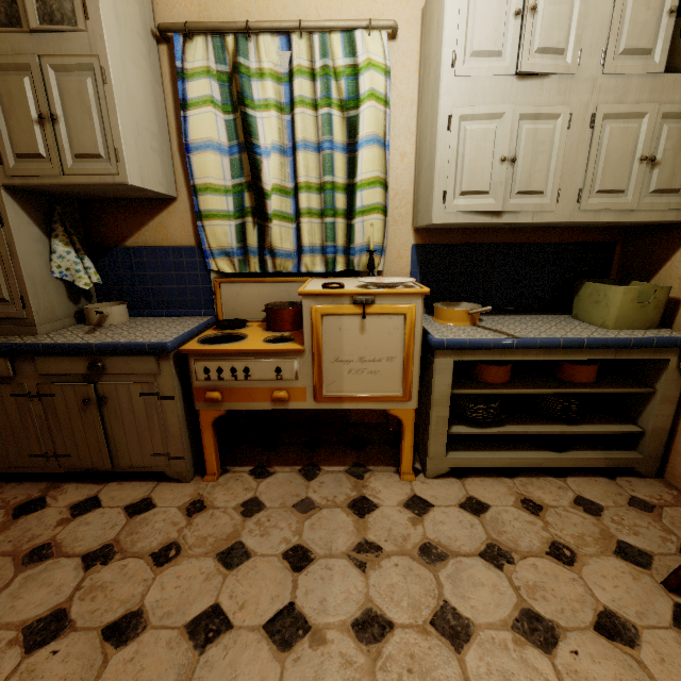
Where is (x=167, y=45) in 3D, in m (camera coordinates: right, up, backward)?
(-0.95, 1.63, -1.88)

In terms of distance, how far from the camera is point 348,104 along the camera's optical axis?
6.17 feet

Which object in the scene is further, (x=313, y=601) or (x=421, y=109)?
(x=421, y=109)

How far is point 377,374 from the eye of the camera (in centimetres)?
171

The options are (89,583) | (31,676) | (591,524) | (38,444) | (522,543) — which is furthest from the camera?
(38,444)

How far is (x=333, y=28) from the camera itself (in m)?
1.76

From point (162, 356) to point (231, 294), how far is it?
0.66m

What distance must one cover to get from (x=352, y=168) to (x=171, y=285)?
4.43 feet

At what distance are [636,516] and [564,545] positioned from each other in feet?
1.54

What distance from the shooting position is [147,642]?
3.71 ft

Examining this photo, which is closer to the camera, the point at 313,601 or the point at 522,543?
the point at 313,601

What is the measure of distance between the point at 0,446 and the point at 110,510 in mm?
740

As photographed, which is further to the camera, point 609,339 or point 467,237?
point 467,237

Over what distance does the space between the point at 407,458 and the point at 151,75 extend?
246cm

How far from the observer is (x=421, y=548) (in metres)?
1.47

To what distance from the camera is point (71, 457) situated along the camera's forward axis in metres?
1.83

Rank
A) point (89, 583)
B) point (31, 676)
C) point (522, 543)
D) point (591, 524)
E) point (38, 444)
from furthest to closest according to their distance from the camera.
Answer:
point (38, 444), point (591, 524), point (522, 543), point (89, 583), point (31, 676)

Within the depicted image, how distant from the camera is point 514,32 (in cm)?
145

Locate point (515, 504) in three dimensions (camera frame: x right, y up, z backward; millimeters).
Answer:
(876, -823, -1704)

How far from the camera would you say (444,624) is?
117cm

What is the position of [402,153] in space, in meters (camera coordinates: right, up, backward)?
(0.37, 1.11, -2.02)

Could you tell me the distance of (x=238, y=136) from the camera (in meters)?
1.98

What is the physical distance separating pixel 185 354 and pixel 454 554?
1.61 metres
